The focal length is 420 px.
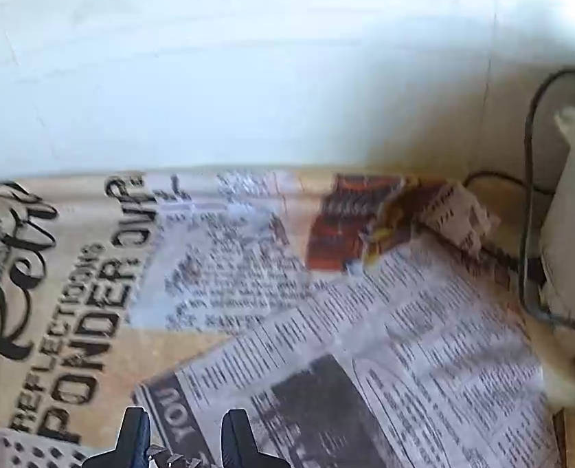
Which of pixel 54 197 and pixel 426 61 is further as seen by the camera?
pixel 54 197

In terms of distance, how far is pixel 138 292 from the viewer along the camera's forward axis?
35.7 centimetres

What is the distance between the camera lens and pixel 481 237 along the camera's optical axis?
0.35 m

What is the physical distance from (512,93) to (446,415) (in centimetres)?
29.0

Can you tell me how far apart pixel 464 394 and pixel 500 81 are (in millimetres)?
273

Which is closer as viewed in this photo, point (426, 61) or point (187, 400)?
point (187, 400)

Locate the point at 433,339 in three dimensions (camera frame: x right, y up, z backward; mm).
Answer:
(120, -77, -320)

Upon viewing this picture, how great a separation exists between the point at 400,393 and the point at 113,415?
211 mm

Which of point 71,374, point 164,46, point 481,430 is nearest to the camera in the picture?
point 481,430

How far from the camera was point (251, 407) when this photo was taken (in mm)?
275

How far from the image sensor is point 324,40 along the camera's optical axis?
1.102 feet

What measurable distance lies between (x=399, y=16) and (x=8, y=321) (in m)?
0.45

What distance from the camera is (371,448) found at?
0.837 ft

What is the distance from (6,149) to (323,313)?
1.236 feet

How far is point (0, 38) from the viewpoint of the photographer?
30.9 cm

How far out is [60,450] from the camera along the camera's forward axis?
0.24 metres

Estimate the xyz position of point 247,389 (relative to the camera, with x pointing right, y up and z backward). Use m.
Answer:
(-0.026, -0.110, -0.287)

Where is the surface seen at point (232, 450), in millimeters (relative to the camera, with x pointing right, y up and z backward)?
(-12, -53, -94)

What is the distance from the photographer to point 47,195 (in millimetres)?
400

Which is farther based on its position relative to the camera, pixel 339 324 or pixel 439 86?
pixel 439 86

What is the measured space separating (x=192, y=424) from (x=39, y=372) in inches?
5.63

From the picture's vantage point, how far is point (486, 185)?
0.39 metres

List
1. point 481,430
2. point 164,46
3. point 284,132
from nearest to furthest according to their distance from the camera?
point 481,430, point 164,46, point 284,132
